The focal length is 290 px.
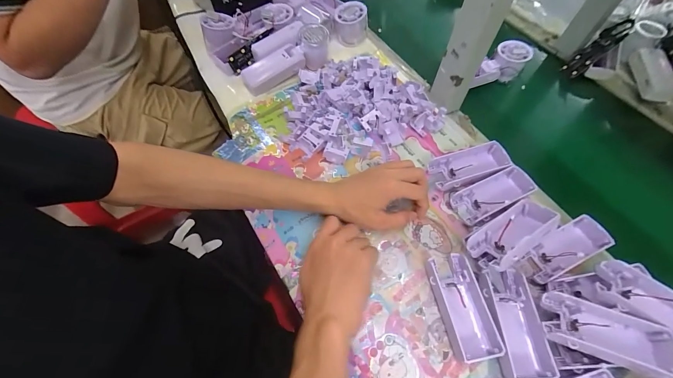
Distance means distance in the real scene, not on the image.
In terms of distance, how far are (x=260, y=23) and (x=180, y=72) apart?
0.481 metres

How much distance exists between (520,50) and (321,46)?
350 mm

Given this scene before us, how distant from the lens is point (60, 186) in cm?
24.1

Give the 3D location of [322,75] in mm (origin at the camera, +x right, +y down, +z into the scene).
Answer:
(-23, -193, 495)

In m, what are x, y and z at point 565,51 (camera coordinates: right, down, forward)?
(0.462, -0.277, 0.589)

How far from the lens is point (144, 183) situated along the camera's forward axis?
30.2cm

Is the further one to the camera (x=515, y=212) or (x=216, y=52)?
(x=216, y=52)

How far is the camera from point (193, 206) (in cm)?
33.8

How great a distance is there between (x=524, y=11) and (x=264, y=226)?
720 mm

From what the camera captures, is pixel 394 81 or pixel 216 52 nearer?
pixel 394 81

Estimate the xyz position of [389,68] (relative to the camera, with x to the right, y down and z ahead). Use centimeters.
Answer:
(8.9, -20.2, 49.1)

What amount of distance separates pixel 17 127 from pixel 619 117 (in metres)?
0.881

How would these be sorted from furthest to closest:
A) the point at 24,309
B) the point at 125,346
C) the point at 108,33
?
the point at 108,33 > the point at 125,346 > the point at 24,309

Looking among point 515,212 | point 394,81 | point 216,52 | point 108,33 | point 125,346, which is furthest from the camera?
point 108,33

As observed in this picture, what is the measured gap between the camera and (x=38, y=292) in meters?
0.253

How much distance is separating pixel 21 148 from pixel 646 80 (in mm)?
857

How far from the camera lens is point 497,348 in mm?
302

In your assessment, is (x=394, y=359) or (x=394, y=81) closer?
(x=394, y=359)

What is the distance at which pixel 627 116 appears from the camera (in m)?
0.555

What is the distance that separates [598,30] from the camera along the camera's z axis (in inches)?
21.62

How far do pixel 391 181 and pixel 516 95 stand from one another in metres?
0.525

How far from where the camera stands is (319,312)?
0.278 m

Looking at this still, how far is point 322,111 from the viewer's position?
47.5 cm
